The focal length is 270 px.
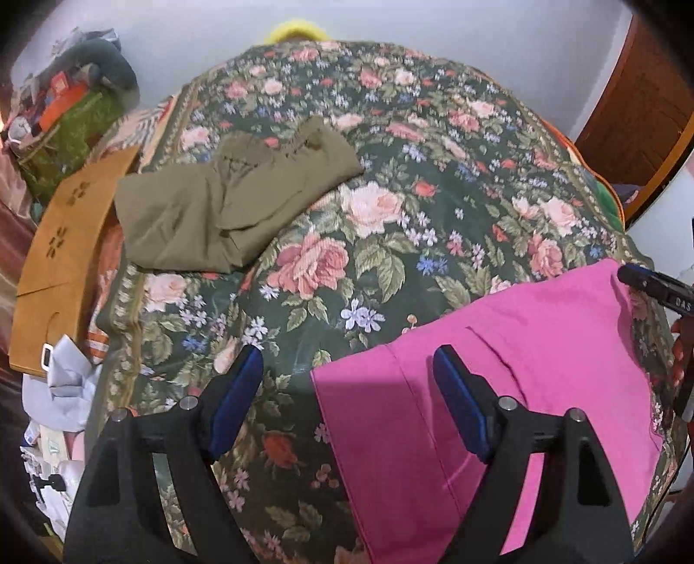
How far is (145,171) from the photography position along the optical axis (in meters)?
0.299

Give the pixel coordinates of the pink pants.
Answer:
(498, 390)

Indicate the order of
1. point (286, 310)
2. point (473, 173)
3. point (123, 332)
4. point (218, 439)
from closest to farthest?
point (218, 439) → point (286, 310) → point (123, 332) → point (473, 173)

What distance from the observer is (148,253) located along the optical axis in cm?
23.3

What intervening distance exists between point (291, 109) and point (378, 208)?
32.6cm

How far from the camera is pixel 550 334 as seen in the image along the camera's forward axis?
143 millimetres

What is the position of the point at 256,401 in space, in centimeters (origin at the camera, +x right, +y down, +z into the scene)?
(-5.2, 6.9, 13.5)

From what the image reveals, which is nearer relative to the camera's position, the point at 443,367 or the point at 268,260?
the point at 443,367

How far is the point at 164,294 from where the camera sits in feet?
0.769

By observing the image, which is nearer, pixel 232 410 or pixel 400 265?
pixel 232 410

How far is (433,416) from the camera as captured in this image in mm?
113

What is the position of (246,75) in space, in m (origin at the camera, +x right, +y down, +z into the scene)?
(-0.204, -0.412, 0.391)

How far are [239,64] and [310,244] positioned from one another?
0.513 metres

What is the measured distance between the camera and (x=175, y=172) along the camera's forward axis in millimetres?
292

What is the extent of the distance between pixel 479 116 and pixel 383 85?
0.198 meters

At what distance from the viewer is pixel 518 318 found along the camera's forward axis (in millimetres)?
154

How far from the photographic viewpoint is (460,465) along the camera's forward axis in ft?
0.310

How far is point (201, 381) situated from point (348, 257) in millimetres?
161
